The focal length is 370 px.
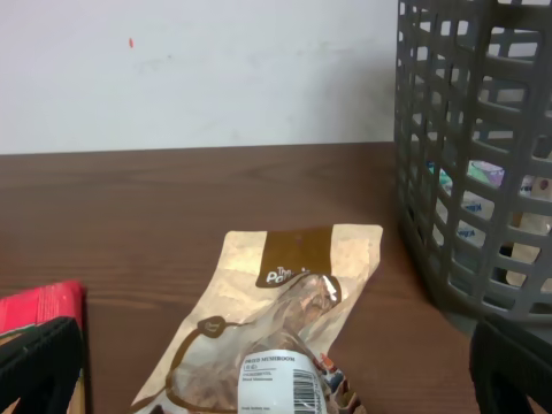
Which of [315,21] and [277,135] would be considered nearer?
[315,21]

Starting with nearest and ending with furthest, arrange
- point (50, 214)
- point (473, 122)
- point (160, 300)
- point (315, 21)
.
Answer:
1. point (473, 122)
2. point (160, 300)
3. point (50, 214)
4. point (315, 21)

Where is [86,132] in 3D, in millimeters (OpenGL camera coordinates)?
(-318, 125, -611)

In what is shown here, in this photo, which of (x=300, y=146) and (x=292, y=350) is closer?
(x=292, y=350)

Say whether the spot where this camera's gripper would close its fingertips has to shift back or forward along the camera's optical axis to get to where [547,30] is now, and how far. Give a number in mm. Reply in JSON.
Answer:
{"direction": "forward", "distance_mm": 66}

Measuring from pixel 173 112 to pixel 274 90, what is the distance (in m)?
0.166

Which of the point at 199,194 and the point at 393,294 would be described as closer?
the point at 393,294

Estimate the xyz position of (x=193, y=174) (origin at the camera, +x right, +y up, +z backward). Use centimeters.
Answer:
(-12.1, 4.8, -54.5)

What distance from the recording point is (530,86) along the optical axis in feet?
0.573

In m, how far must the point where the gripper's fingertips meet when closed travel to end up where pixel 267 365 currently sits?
0.133

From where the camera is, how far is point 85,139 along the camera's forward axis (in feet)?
2.025

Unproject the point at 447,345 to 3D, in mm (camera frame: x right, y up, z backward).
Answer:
(130, -105, -287)

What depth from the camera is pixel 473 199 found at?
24.2 centimetres

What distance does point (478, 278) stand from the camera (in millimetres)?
252

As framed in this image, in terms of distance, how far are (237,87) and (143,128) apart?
6.78 inches

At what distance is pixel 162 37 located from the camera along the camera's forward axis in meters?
0.534

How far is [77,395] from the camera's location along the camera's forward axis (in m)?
0.237

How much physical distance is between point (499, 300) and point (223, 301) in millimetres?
209

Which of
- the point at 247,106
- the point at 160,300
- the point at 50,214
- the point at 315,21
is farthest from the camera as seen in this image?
the point at 247,106

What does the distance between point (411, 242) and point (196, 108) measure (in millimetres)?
391

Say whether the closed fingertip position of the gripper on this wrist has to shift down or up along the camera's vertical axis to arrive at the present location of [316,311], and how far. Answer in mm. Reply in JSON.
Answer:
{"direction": "down", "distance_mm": 40}

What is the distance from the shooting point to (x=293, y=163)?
0.562 metres

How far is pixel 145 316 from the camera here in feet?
1.038

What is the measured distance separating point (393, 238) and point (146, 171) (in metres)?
0.363

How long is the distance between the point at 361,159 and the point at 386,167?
0.138 feet

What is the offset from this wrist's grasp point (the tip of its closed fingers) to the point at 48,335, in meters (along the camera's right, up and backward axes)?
(-0.047, 0.004, 0.011)

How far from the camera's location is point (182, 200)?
1.577 ft
